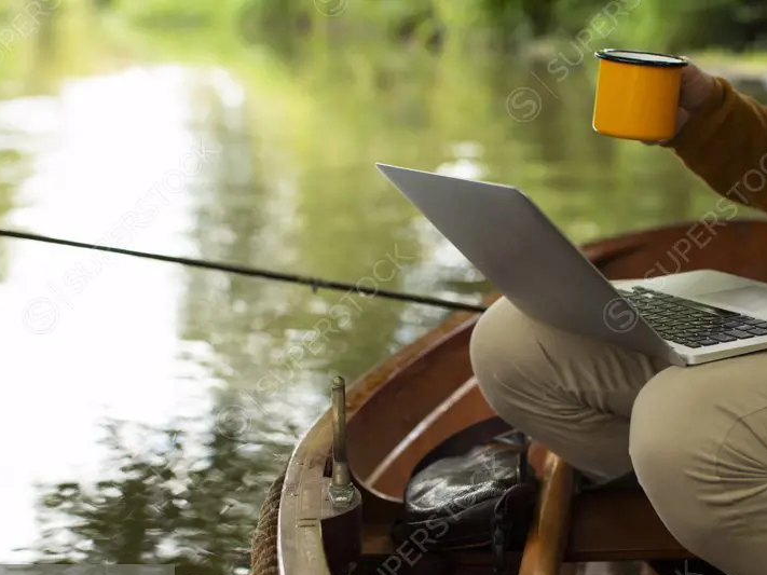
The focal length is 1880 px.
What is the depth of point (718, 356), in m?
1.560
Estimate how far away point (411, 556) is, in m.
1.736
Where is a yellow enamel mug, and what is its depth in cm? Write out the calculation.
Position in the image: (638, 94)
Endpoints: (628, 138), (647, 51)
Span in the image = sqrt((647 - 628)**2 + (138 - 51)**2) = 89 px
Real span ~ 8.1 cm
Depth = focal length * real span / span in the image = 1880 * 8.1 / 89 = 171.1 cm
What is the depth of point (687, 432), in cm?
152.0
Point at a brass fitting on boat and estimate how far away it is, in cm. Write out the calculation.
Position in the image: (339, 457)
Endpoints: (337, 375), (343, 509)
Span in the image = sqrt((343 - 337)**2 + (509 - 375)**2) = 134 px
Real span ~ 11.8 cm
Depth = focal length * real span / span in the image = 1880 * 11.8 / 134 = 165.6 cm
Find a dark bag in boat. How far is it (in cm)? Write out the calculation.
Position in the image: (470, 493)
Endpoints: (396, 543), (529, 447)
Span in the image = sqrt((529 - 396)**2 + (543 - 447)**2) = 164 px
Real span ~ 15.2 cm
Depth = focal length * real span / span in the image = 1880 * 15.2 / 164 = 174.2 cm
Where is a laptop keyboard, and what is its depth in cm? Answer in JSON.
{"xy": [696, 320], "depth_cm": 165.5}
